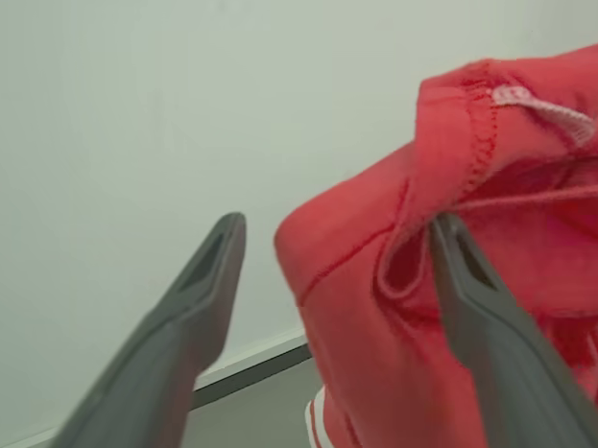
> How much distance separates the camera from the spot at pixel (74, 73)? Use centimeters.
The spot at pixel (74, 73) sits about 48.8cm away.
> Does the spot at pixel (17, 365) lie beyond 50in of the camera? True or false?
false
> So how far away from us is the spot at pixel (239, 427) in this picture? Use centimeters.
Roughly 73.5cm from the viewpoint.
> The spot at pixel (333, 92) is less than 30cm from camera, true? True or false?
false
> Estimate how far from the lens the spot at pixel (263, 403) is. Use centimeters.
The camera is 77.5cm from the spot at pixel (263, 403).
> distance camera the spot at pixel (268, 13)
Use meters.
Close to 0.562m.
